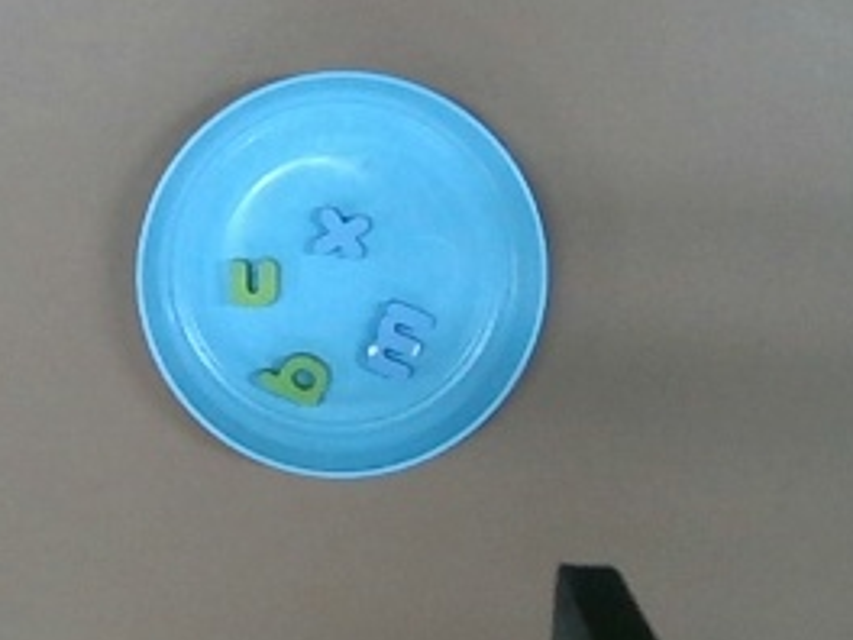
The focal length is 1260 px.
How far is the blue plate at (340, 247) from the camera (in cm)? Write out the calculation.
Physical size ≈ 20.0 cm
Edges: (199, 419), (487, 131)
Apparent size = √((487 - 199)² + (419 - 131)²) = 407 px
Distance = focal length · physical size / apparent size = 1260 · 20.0 / 407 = 61.9 cm
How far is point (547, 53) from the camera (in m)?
0.629
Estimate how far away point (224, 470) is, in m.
0.643
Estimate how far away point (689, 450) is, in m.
0.644
